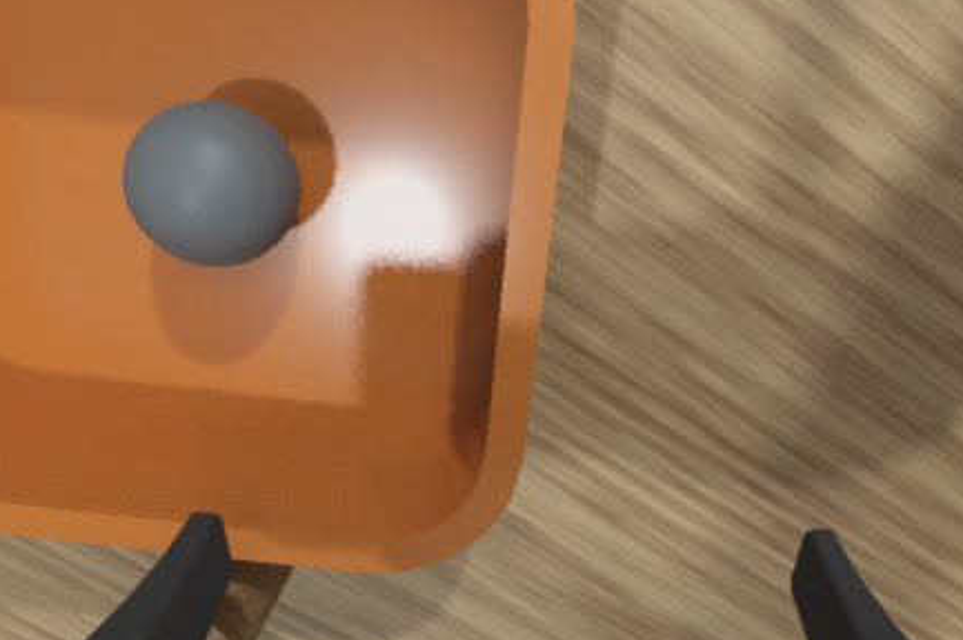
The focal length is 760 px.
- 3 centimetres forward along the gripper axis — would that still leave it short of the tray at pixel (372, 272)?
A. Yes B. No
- A. Yes
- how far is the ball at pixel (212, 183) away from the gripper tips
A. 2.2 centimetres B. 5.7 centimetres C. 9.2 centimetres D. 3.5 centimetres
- C. 9.2 centimetres
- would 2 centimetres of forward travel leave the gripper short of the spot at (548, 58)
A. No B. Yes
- B. Yes
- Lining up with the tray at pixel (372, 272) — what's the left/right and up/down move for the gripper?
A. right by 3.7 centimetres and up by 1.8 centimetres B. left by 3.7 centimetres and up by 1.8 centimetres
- B. left by 3.7 centimetres and up by 1.8 centimetres
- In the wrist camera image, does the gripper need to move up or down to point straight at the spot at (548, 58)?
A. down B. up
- B. up
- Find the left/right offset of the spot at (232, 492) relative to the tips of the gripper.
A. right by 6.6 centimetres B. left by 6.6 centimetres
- B. left by 6.6 centimetres
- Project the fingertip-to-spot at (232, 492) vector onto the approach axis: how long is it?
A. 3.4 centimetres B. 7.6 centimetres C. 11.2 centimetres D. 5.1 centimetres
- A. 3.4 centimetres
